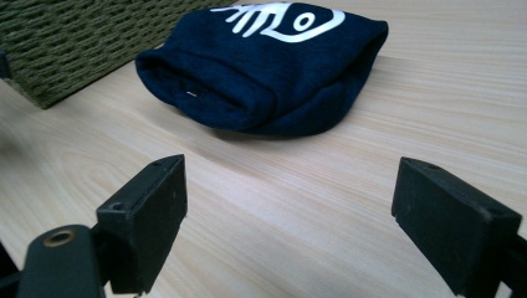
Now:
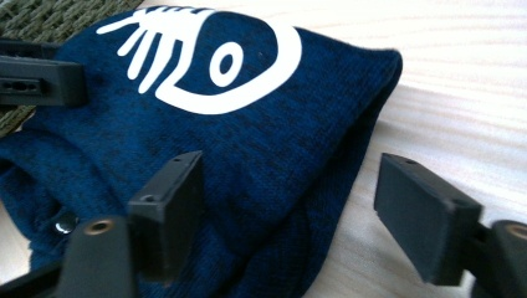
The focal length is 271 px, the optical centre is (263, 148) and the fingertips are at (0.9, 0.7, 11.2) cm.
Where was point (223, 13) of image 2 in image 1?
[300, 3]
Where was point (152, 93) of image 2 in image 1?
[255, 35]
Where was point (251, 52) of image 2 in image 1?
[319, 15]
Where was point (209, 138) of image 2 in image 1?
[294, 50]
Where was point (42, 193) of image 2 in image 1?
[174, 80]
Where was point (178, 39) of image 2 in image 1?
[271, 13]
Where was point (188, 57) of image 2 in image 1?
[279, 19]
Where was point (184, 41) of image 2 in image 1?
[276, 13]
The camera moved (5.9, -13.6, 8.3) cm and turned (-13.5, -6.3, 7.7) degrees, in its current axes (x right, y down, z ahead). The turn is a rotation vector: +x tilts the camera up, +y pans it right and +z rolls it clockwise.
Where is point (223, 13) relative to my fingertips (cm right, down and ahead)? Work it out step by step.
Same point in image 1: (300, 3)
Lens distortion: small
Corrected for the turn = (300, 3) rotated by (13.5, 6.3, -7.7) degrees = (312, -104)
Shift in y = -104 − 13 = -117 px
Pixels from centre = -104 − 148 = -252 px
Depth = (focal length × move down − pixels from centre × move ahead) / shift = (271 × (-13.6) − (-252) × 8.3) / (-117) = (-3685.6 − (-2091.6)) / (-117) = -1594 / (-117) = 13.6 cm
Right of the camera = (x − centre x) × depth / focal length = (223 − 263) × 13.6 / 271 = -2.0 cm
Down from the camera = (y − centre y) × depth / focal length = (13 − 148) × 13.6 / 271 = -6.8 cm
From the fingertips = (right, down, depth) − fingertips = (-2.0, -6.8, 13.6) − (0.9, 0.7, 11.2) = (-2.9, -7.5, 2.4) cm
If I closed now, would that point be between the fingertips? no
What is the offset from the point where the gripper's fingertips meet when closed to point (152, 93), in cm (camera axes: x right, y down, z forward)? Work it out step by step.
Same point in image 1: (255, 35)
Lens distortion: small
Corrected for the turn = (255, 35) rotated by (13.5, 6.3, -7.7) degrees = (264, -49)
Shift in y = -49 − 93 = -142 px
Pixels from centre = -49 − 148 = -197 px
Depth = (focal length × move down − pixels from centre × move ahead) / shift = (271 × (-13.6) − (-197) × 8.3) / (-142) = (-3685.6 − (-1635.1)) / (-142) = -2050.5 / (-142) = 14.4 cm
Right of the camera = (x − centre x) × depth / focal length = (152 − 263) × 14.4 / 271 = -5.9 cm
Down from the camera = (y − centre y) × depth / focal length = (93 − 148) × 14.4 / 271 = -2.9 cm
From the fingertips = (right, down, depth) − fingertips = (-5.9, -2.9, 14.4) − (0.9, 0.7, 11.2) = (-6.8, -3.6, 3.2) cm
If I closed now, would that point be between the fingertips? no
